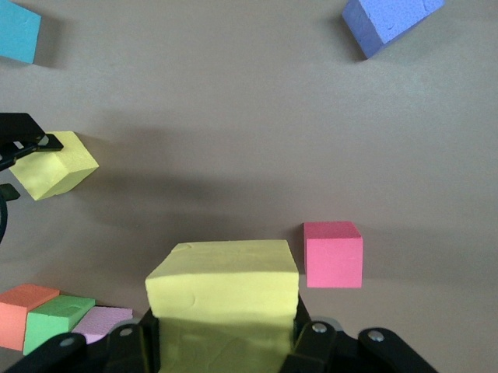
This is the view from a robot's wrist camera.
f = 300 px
Knock the green block at (56, 318) into the pink block at (332, 242): which way does the pink block at (332, 242) go on camera, left or right?
right
If you walked around to the far side and faced the camera, would the pink block at (332, 242) be on your right or left relative to the green block at (56, 318)?
left
